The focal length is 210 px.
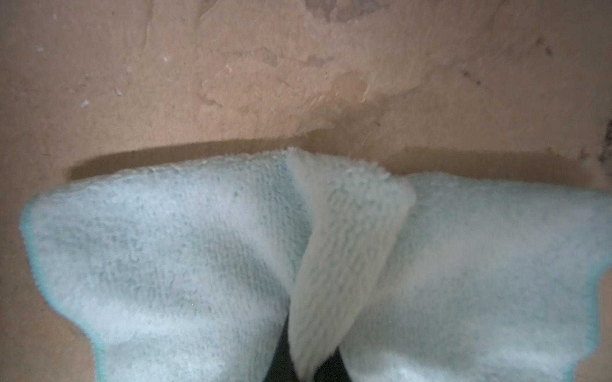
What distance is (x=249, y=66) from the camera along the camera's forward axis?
89 millimetres

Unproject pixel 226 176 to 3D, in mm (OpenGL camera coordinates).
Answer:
(-31, 5, -86)

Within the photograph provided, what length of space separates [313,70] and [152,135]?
0.074 meters

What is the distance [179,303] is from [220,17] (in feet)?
0.358

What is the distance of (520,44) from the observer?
8.6 cm

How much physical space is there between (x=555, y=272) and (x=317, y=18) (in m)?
0.135

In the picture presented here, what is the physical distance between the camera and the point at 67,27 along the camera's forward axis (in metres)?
0.089

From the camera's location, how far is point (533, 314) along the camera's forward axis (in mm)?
84

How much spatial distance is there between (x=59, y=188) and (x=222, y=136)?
0.225 feet

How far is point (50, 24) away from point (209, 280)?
11.9 centimetres

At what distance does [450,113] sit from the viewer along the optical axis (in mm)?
89

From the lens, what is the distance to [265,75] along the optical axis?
0.089 metres

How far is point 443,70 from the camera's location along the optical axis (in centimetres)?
8.7

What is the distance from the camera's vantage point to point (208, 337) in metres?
0.089

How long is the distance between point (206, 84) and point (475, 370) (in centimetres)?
15.6

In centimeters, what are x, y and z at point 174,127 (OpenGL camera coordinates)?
(-5.6, 2.5, -9.2)

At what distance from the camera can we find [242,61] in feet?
0.290

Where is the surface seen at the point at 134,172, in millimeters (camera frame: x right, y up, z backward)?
(-69, 7, -87)
